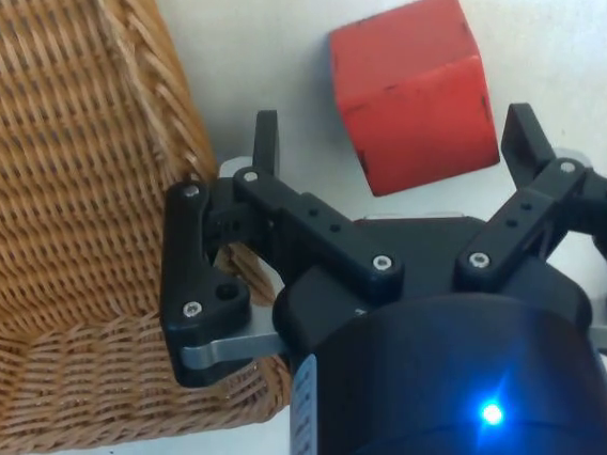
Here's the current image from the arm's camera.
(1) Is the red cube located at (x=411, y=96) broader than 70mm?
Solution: No.
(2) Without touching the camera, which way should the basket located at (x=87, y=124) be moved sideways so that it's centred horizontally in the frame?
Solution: Right.
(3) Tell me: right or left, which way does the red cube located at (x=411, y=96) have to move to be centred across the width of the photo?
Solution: Left.
